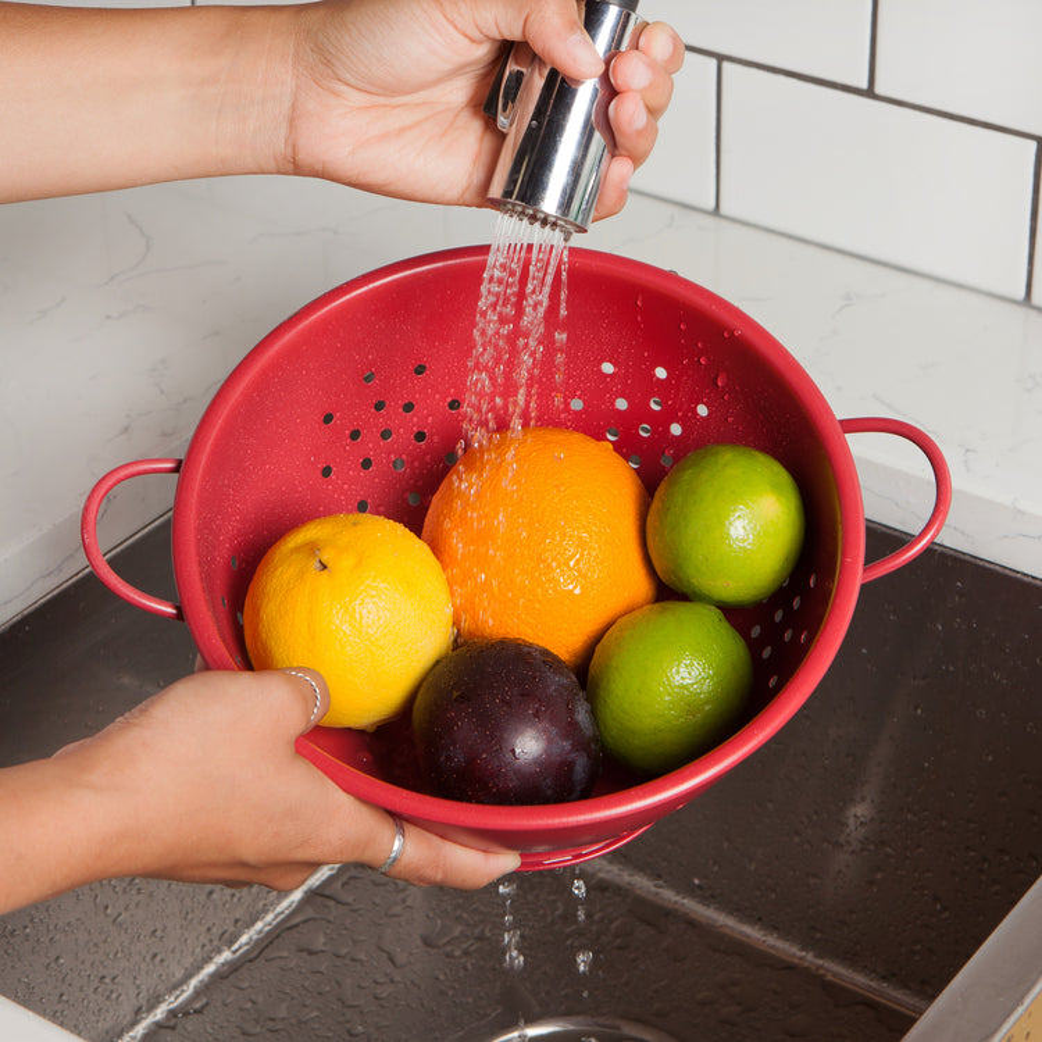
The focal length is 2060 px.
From the camera, how far is the dark purple plum at [505, 727]?
=> Estimated at 67.8 centimeters.
Where along the depth axis is the red colander at [402, 441], counting from the camera?
=> The camera is 82.2 centimeters from the red colander at [402, 441].
please estimate depth for the green lime at [668, 684]
=> 69.7 centimeters.
the depth at the spot at [561, 737]?
=> Roughly 68.2 centimeters from the viewpoint.
Roughly how much farther back than the lemon at [352, 612] is the spot at [880, 844]?
=> 15.0 centimeters farther.
